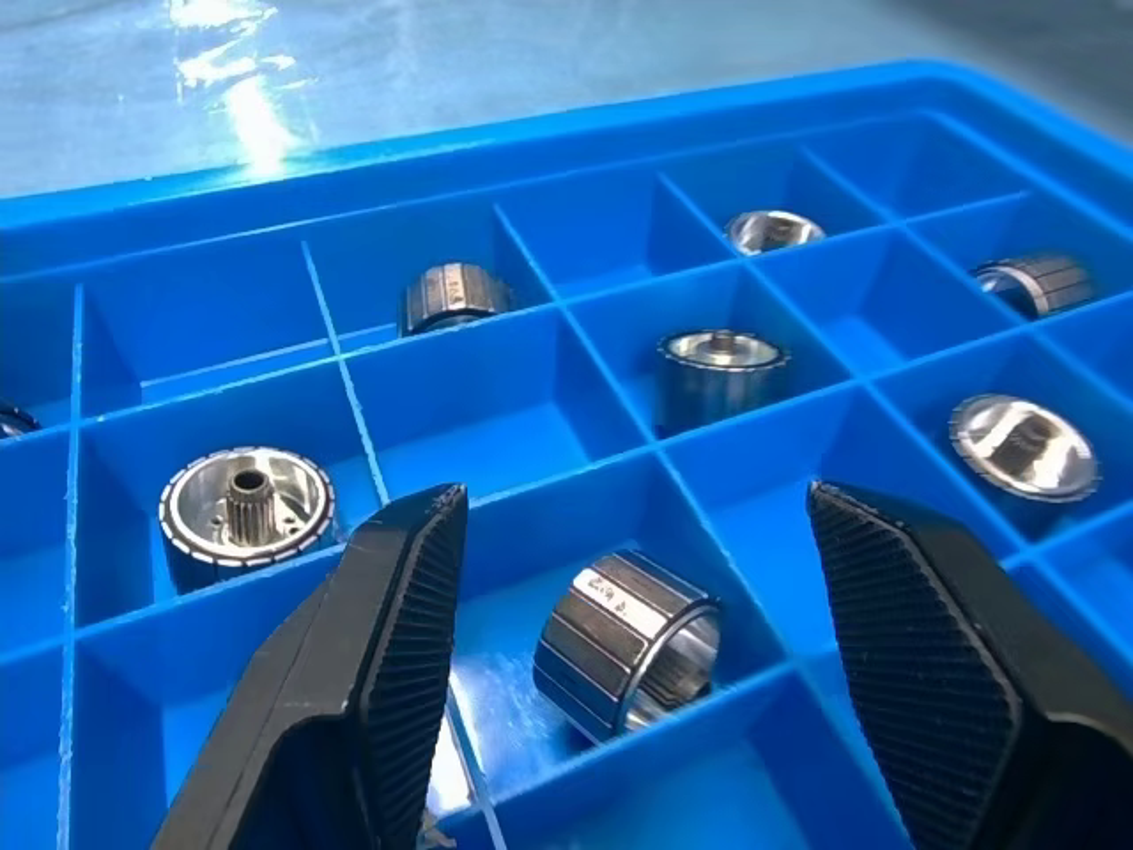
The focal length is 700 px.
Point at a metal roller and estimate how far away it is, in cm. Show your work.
Position in the image: (627, 647)
Opposite edges: (581, 732), (675, 578)
Span in pixels = sqrt((675 - 581)^2 + (732 - 578)^2) = 180 px
Real span ≈ 3.2 cm
Depth = focal length * real span / span in pixels = 700 * 3.2 / 180 = 12.4 cm
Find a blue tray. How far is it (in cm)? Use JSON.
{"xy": [147, 372], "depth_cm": 18.0}
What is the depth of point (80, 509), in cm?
12.8
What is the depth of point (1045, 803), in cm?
6.1
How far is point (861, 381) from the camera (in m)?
0.159
